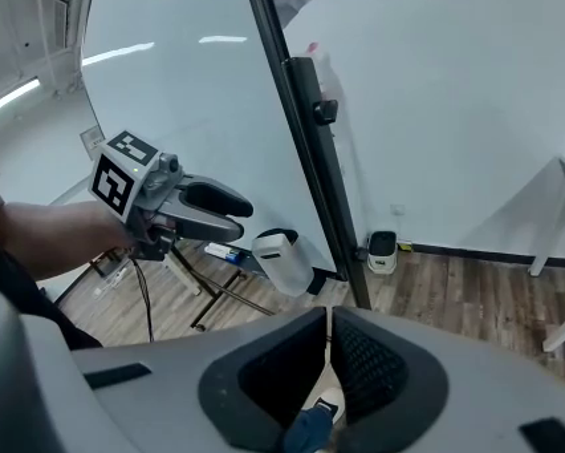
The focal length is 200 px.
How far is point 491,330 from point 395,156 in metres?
1.08

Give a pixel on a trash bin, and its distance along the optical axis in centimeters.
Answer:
(279, 263), 30.8 centimeters

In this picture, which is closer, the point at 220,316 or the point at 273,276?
the point at 273,276

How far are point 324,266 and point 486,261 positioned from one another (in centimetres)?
132.5

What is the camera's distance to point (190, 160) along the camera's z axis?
1.289ft

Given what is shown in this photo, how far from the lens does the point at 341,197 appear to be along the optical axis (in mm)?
235

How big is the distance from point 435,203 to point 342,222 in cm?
101.9

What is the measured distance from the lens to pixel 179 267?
65.42 inches

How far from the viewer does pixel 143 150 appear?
0.22 meters

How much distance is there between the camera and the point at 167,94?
0.31 meters

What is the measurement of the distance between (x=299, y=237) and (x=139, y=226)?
224 mm

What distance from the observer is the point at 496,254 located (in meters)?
0.80

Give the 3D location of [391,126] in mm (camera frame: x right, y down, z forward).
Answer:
(527, -495, 818)

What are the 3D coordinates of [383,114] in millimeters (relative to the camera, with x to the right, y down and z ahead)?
(481, -550, 807)

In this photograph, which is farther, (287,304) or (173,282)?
(173,282)

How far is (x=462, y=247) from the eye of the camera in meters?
0.94

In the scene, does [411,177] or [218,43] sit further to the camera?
[411,177]

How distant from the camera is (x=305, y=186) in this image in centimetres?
25.9
